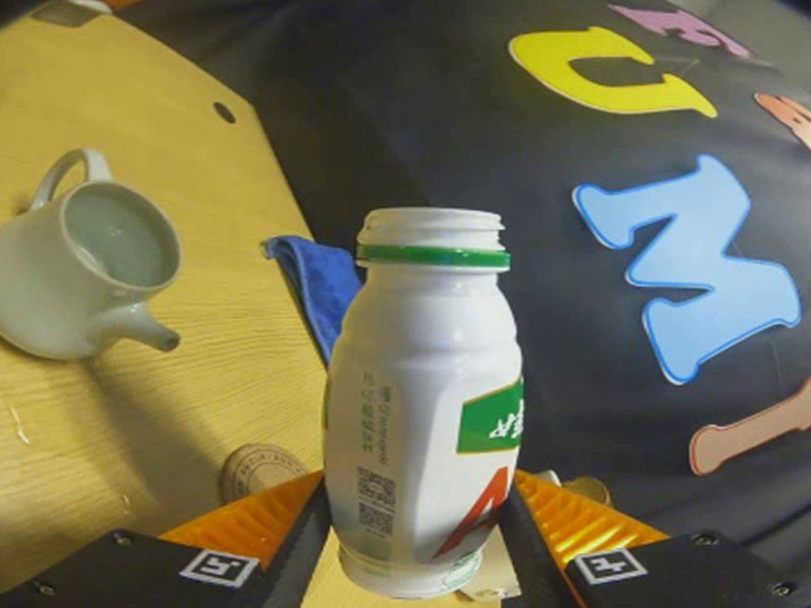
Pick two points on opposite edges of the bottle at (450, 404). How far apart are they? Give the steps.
Actual size ≈ 5.4 cm
Edge pixels: (326, 401), (523, 406)
Size in pixels = √((523 − 326)² + (406 − 401)²) = 197 px
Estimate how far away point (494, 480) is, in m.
0.107
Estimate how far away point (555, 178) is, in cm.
40.7
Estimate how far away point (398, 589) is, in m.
0.115
